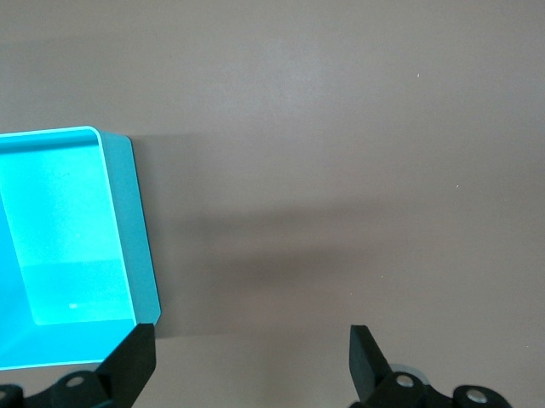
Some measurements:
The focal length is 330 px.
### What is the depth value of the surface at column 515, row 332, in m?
about 0.551 meters

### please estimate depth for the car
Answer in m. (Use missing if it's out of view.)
missing

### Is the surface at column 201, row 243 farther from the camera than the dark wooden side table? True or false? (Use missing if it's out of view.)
missing

